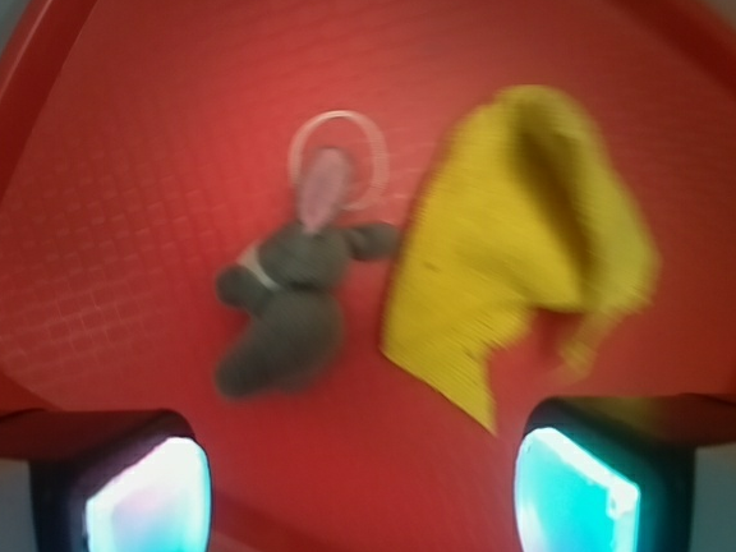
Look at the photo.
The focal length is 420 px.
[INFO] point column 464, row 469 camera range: 18 centimetres.
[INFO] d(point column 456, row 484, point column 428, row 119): 16 centimetres.
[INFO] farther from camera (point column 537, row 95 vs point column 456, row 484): Point column 456, row 484.
